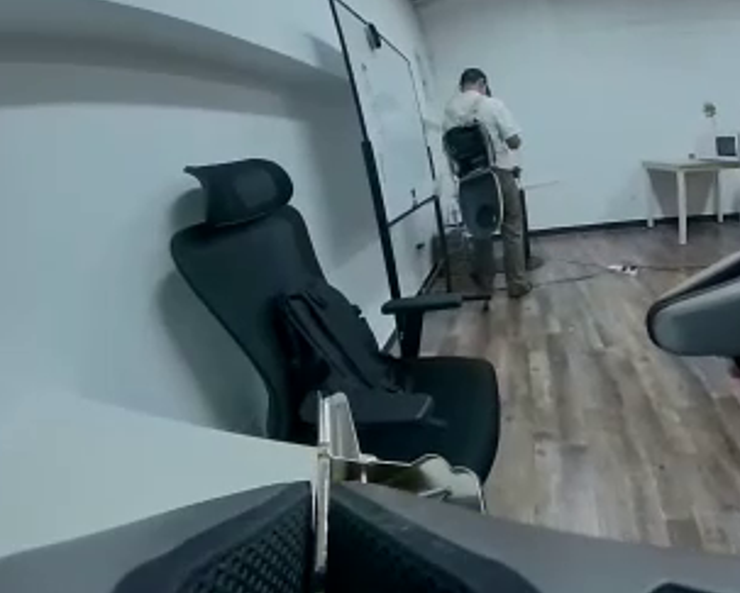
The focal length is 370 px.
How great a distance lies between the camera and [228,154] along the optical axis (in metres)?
1.077

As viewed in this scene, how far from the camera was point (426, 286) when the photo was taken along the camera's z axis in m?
3.261

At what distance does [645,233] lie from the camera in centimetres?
392.5

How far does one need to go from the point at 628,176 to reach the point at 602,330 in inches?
123.35

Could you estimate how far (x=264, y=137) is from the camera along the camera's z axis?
1.264 m

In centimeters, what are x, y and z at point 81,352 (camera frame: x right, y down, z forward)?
(-58.5, 11.5, 61.2)

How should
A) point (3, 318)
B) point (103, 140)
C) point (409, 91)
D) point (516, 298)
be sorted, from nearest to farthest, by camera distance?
point (3, 318)
point (103, 140)
point (409, 91)
point (516, 298)

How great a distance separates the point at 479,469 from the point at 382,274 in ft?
5.597

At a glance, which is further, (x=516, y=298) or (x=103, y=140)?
(x=516, y=298)

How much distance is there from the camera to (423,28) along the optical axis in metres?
4.306

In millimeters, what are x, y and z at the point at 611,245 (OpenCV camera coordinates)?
(2637, -558, 3739)

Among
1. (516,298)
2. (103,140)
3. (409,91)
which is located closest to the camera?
(103,140)

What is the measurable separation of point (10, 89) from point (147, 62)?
0.396 metres

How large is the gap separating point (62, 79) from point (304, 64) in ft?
3.045

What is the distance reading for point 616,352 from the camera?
1.877m

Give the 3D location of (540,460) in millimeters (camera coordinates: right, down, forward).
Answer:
(665, 615, 1306)

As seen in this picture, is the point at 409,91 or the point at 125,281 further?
the point at 409,91

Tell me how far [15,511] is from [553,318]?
273.1 centimetres

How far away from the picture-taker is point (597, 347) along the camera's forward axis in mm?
1965

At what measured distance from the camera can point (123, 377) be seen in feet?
2.303

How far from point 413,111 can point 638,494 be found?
2282mm

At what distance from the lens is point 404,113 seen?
199.5 cm

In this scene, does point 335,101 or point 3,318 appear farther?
point 335,101
